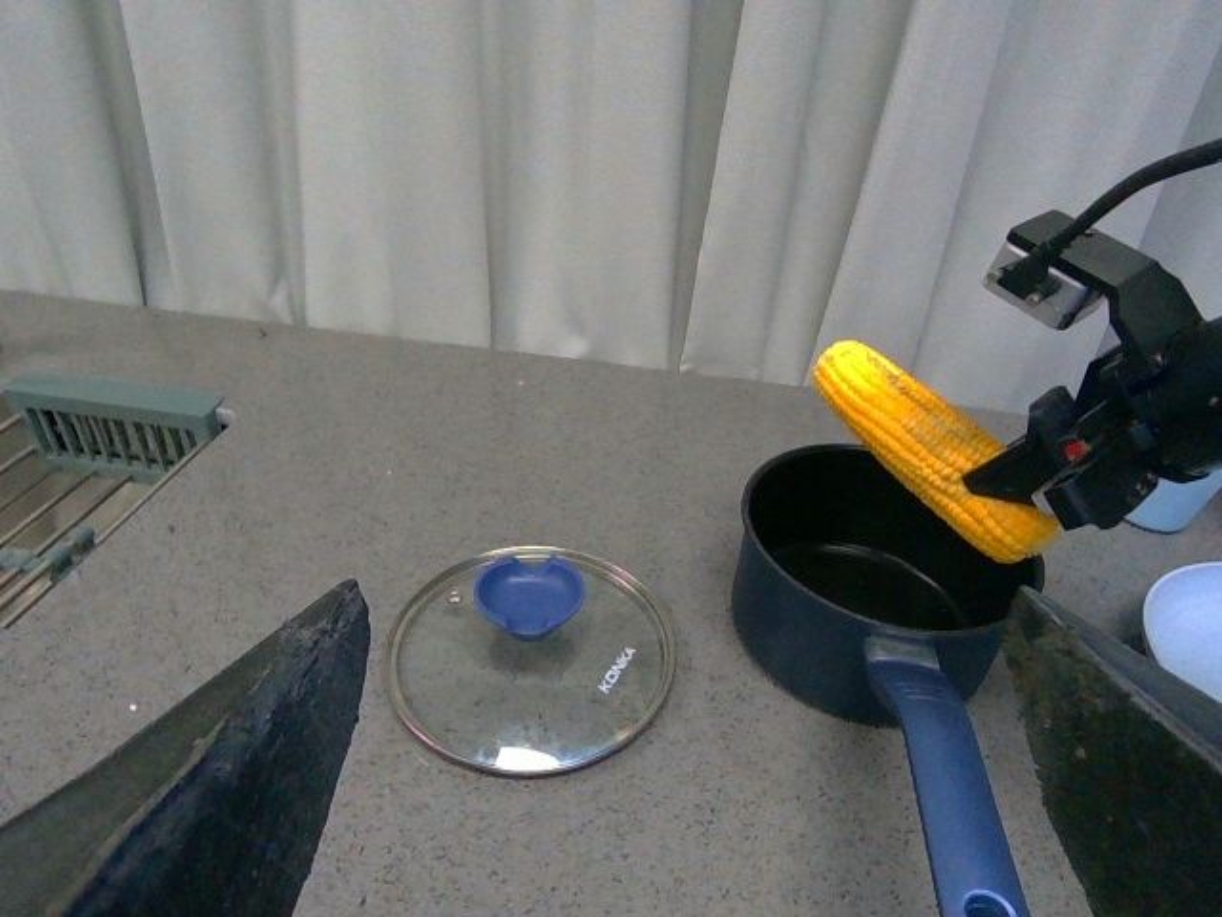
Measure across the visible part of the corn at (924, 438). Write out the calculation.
Physical span ≈ 14.5 cm
Edges: (825, 351), (1044, 545)
Apparent span = √((1044 - 825)² + (545 - 351)²) = 293 px
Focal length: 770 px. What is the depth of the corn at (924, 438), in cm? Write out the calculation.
Distance = focal length · physical span / apparent span = 770 · 14.5 / 293 = 38.1 cm
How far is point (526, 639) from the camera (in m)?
0.41
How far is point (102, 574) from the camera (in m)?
0.49
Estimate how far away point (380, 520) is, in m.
0.55
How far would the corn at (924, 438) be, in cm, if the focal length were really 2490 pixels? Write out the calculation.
Distance = focal length · physical span / apparent span = 2490 · 14.5 / 293 = 123.2 cm
